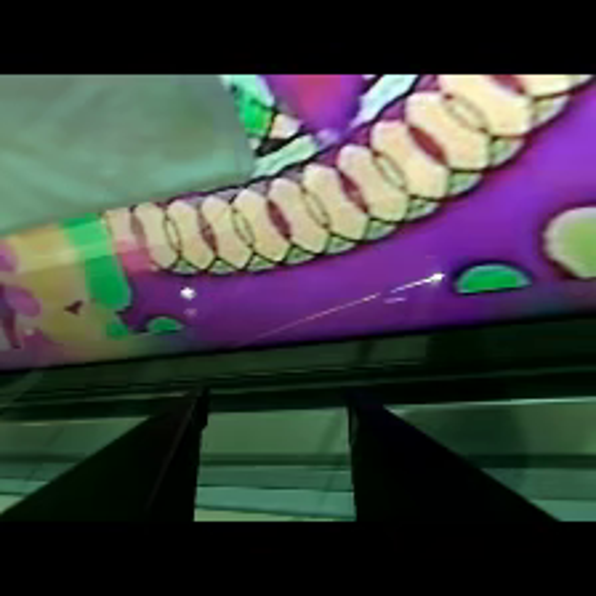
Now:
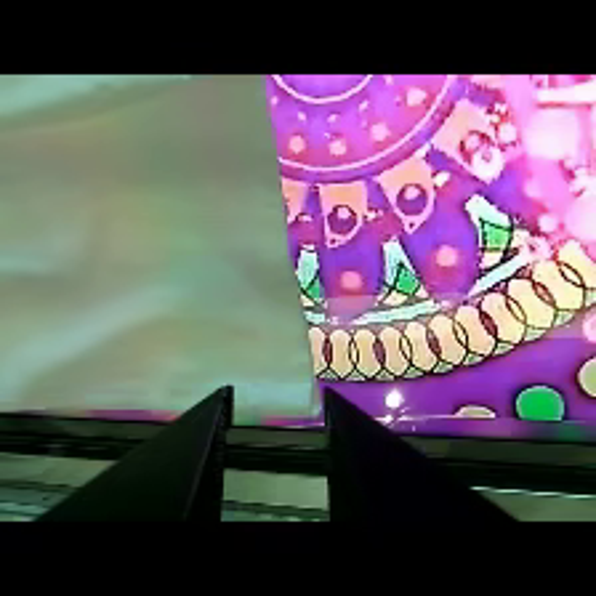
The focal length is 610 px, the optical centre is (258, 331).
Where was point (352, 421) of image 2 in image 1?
on the gripper
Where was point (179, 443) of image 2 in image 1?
on the gripper
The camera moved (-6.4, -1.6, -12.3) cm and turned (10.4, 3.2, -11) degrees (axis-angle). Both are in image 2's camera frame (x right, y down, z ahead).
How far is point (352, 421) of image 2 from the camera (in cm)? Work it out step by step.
Match in image 1: it moves with the camera, so can't triangulate
Estimated depth ≈ 14.1 cm
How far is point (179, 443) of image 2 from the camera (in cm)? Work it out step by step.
Match in image 1: it moves with the camera, so can't triangulate
Estimated depth ≈ 12.8 cm
